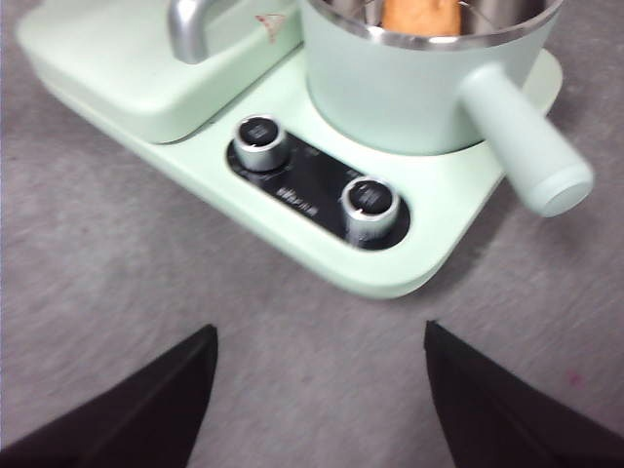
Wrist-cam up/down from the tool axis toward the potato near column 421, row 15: up
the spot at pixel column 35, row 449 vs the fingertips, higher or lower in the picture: lower
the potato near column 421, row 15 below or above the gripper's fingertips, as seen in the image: above
